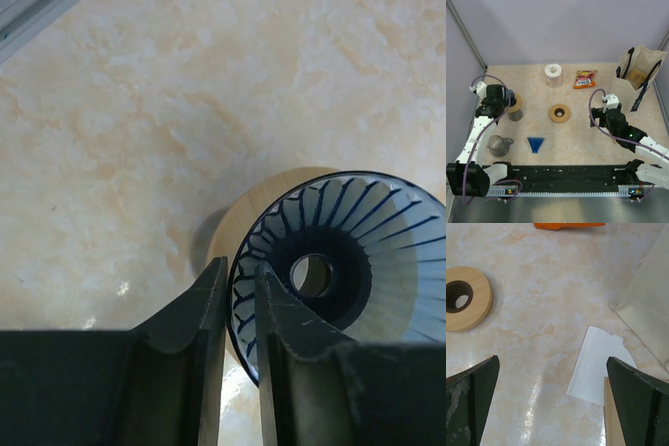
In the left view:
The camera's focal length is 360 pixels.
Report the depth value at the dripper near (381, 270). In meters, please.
About 0.179 m
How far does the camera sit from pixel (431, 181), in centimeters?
About 37.3 cm
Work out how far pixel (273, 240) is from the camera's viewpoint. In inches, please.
About 6.6 in
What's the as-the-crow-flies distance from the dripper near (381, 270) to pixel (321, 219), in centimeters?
About 4.0 cm
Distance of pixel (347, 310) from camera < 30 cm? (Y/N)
Y
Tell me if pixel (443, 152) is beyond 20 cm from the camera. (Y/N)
Y
